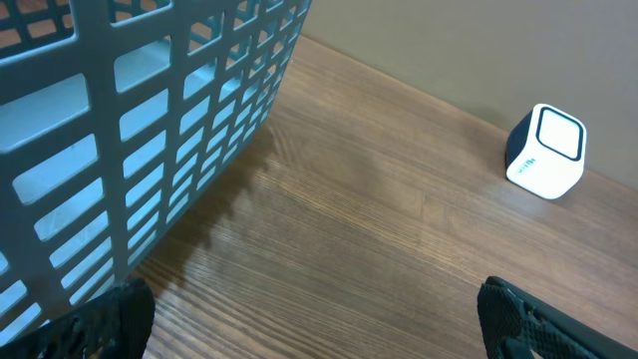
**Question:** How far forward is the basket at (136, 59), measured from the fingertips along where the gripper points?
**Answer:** Close to 33.4cm.

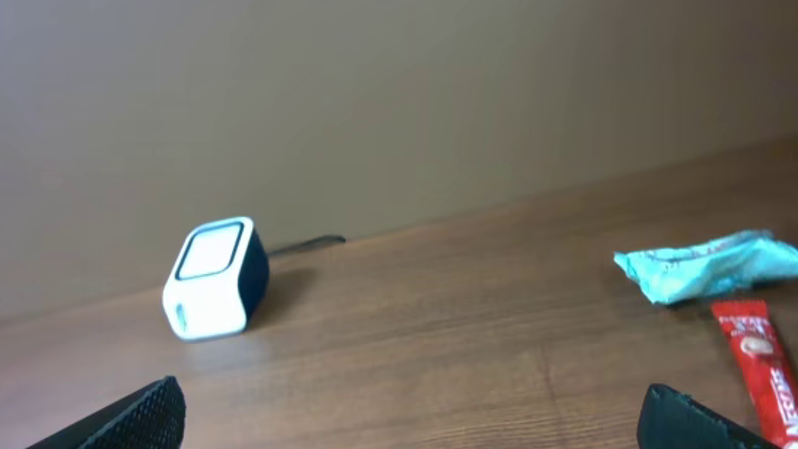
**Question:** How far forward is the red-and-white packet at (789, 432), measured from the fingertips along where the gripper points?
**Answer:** Close to 11.1cm.

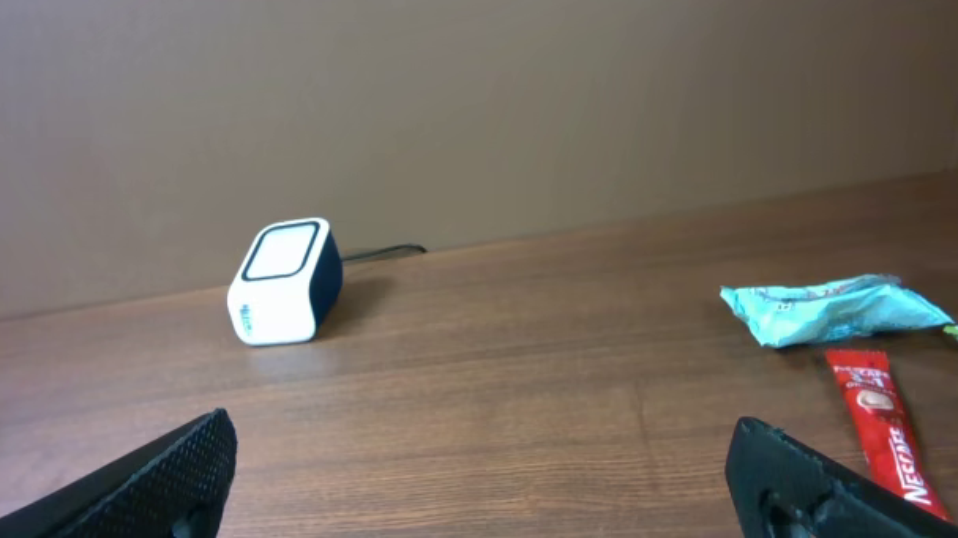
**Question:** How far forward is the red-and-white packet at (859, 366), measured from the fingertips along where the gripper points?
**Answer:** Close to 19.9cm.

